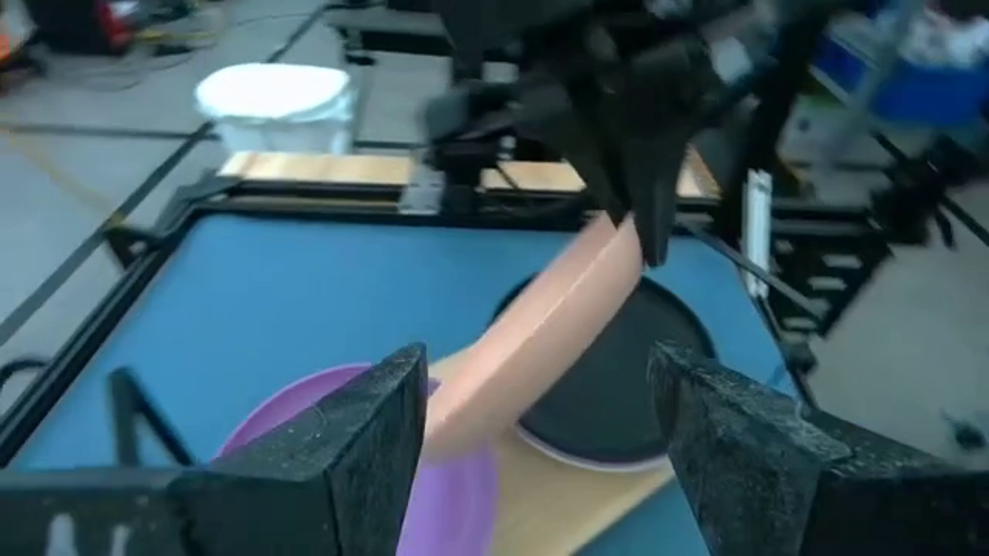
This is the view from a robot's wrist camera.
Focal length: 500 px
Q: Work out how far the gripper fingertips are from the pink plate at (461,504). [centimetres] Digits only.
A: 26.8
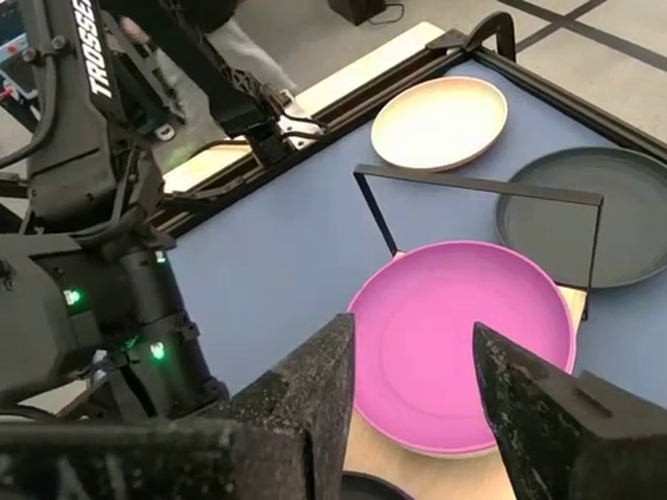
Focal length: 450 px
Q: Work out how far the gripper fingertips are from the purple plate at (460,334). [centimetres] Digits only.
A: 29.4
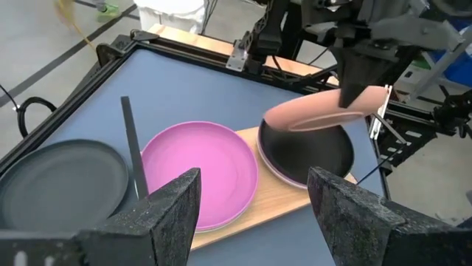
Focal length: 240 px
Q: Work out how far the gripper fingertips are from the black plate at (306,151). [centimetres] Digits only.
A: 40.8
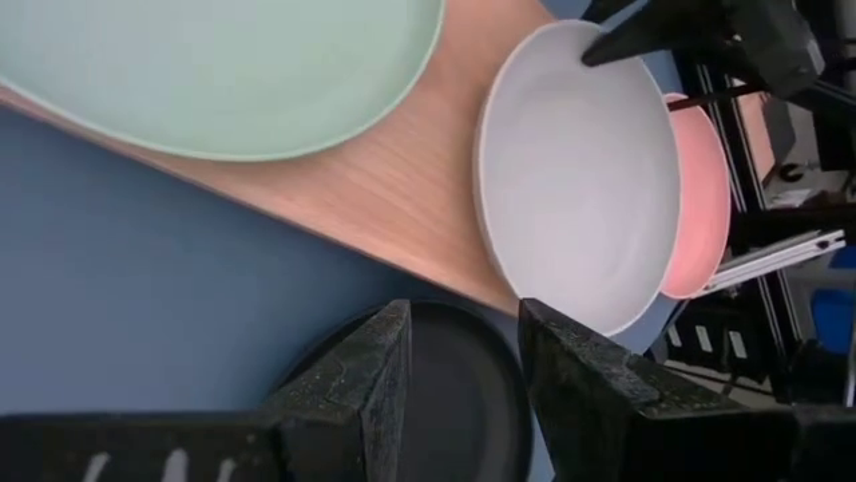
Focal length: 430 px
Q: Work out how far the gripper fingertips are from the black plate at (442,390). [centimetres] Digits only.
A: 20.0
